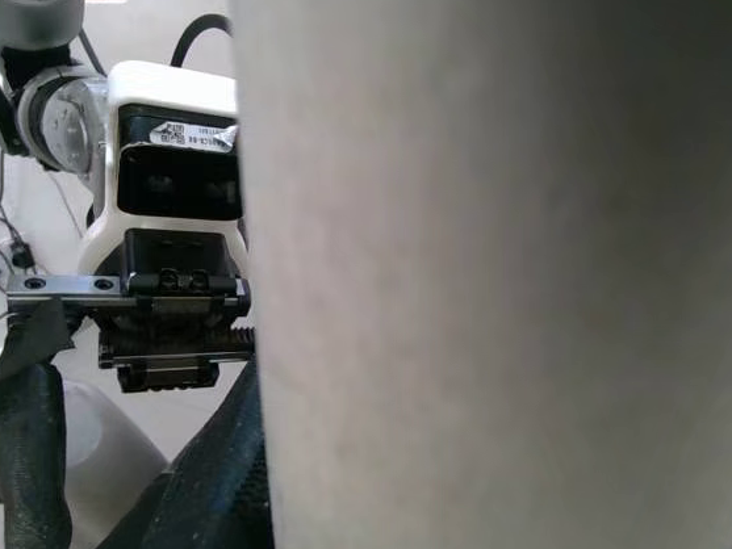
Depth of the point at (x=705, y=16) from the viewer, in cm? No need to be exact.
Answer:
Depth: 4 cm.
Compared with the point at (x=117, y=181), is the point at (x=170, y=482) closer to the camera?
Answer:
Yes
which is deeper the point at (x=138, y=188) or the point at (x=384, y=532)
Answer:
My answer is the point at (x=138, y=188).
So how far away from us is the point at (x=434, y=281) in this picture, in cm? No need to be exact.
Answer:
It's 5 cm away.
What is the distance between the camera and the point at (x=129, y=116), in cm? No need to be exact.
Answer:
It's 17 cm away.
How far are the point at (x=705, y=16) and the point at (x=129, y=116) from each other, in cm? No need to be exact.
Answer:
Just about 16 cm.
